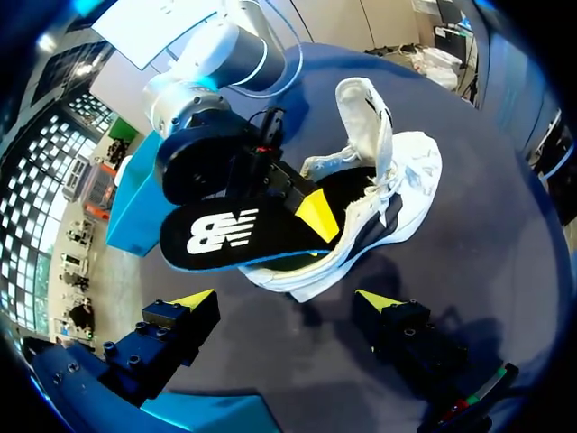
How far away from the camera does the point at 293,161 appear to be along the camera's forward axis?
332 millimetres

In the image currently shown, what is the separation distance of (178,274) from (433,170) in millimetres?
473

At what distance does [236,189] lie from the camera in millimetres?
179

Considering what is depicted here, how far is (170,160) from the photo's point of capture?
0.382 feet

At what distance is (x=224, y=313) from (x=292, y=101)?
0.488 m

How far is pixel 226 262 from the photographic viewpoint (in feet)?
0.372

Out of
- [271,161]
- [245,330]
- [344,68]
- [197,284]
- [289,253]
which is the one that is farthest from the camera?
[344,68]

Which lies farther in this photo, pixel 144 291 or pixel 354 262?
pixel 144 291

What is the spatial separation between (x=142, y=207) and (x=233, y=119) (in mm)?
322

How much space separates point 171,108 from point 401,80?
474 millimetres

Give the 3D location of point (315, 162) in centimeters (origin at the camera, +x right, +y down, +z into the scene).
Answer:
(2.7, -5.4, 17.0)

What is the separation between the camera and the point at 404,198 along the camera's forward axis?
171 millimetres

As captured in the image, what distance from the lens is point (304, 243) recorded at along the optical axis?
0.144 metres

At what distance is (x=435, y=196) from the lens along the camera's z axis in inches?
8.06

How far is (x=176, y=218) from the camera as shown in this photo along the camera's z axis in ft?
0.380

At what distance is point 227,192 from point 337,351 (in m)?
0.227

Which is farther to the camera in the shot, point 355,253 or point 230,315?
point 230,315

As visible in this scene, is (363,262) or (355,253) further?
(363,262)

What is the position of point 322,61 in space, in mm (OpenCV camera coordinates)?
(116, -520, 454)

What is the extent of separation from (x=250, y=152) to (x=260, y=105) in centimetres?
42.2

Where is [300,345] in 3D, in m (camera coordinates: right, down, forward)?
(0.018, 0.165, 0.212)

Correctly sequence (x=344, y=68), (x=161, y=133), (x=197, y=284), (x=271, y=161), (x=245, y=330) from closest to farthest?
(x=271, y=161), (x=161, y=133), (x=245, y=330), (x=197, y=284), (x=344, y=68)

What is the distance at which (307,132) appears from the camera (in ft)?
1.136
